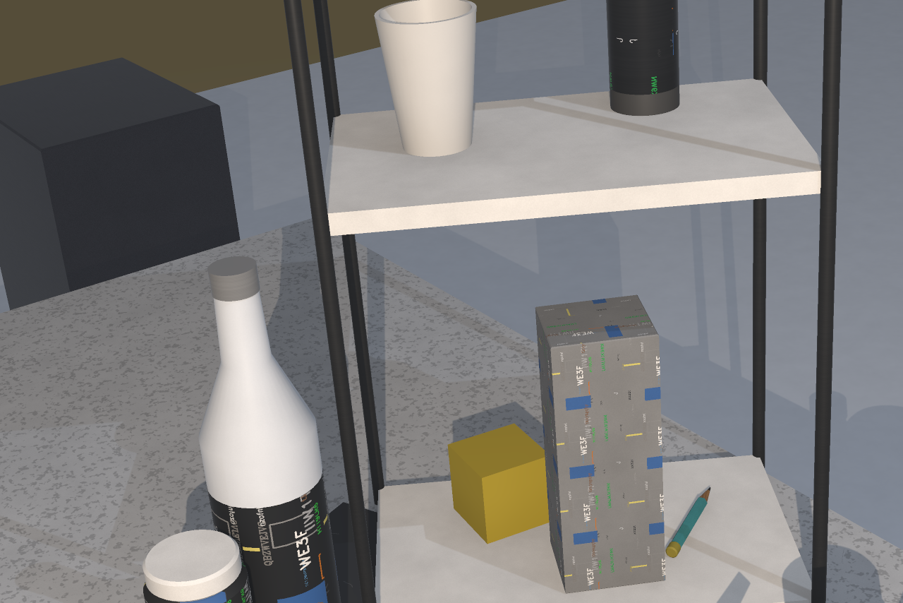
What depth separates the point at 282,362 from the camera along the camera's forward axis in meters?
1.476

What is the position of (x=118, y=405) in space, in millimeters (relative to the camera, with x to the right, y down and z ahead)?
(-314, 98, 1422)

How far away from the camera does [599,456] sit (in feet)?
3.365

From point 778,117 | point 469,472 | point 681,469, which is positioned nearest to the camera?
point 778,117

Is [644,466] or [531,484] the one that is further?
[531,484]

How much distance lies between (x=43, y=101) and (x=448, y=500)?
2.250 meters

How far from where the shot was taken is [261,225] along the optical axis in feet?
14.120

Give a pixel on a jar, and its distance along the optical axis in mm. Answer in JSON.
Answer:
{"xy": [196, 570], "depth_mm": 928}

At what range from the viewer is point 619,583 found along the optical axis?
42.17 inches

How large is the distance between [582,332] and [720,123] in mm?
166

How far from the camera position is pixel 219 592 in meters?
0.931

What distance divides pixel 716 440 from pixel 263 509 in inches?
85.64

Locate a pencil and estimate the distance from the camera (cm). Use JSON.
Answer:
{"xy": [687, 525], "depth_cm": 112.0}

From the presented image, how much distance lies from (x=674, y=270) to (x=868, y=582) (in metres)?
2.734

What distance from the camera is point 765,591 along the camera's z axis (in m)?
1.054

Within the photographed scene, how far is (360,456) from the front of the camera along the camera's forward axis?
1300 mm

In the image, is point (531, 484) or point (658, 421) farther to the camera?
point (531, 484)

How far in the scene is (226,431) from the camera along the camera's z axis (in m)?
0.941

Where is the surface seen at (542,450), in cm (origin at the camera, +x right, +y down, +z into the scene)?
(6.9, 11.3, 113.8)
